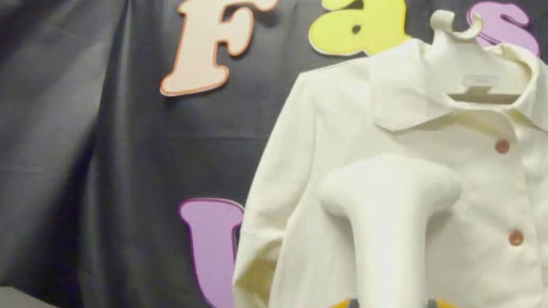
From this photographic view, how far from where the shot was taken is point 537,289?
221 mm

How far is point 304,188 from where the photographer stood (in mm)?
299

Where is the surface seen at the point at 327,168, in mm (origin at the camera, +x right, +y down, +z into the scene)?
(46, 15, 301)

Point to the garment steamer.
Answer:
(389, 257)

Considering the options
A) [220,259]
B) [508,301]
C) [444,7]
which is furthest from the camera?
[444,7]

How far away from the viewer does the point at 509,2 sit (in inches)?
28.44

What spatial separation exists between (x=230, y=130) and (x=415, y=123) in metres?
0.470

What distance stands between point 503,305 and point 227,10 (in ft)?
2.871

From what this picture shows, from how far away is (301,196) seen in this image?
0.297 m

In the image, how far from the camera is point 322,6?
2.559 feet

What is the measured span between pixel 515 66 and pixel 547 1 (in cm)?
73.8

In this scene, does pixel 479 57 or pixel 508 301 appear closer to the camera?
pixel 508 301

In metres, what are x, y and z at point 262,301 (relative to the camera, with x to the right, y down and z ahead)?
(-0.018, 0.139, 0.273)

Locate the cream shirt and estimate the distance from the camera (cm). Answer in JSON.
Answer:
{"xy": [530, 203], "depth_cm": 25.5}

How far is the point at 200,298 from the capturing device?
0.665 m

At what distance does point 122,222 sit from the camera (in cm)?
70.4

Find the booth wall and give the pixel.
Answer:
(30, 108)

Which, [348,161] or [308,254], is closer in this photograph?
[308,254]

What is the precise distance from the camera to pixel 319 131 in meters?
0.321

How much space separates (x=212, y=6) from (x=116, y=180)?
20.34 inches
